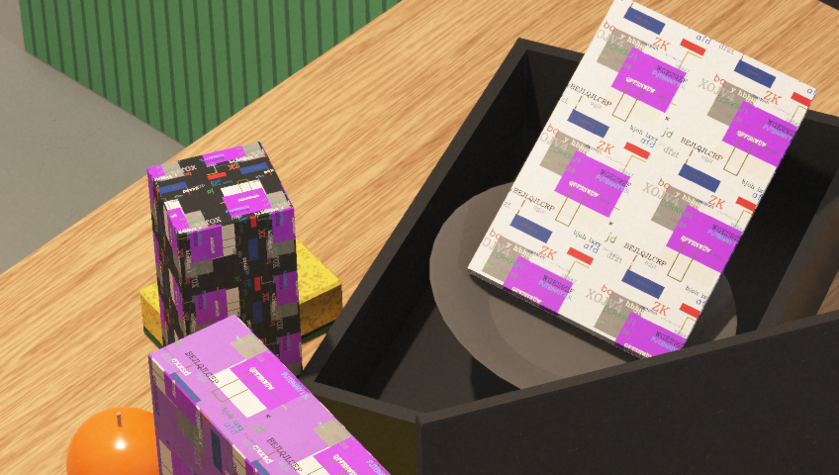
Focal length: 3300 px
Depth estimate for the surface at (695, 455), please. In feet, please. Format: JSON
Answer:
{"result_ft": 5.1}
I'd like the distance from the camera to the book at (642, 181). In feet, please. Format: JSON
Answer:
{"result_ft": 7.0}
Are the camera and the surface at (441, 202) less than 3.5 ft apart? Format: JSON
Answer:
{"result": false}
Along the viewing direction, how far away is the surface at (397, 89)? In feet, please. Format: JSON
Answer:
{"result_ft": 7.8}
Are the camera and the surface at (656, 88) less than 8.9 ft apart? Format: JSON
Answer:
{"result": true}
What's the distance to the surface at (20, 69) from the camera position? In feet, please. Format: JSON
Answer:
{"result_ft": 11.8}
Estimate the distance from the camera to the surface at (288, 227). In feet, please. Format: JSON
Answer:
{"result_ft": 6.5}
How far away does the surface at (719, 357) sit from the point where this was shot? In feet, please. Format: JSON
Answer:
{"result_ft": 5.0}
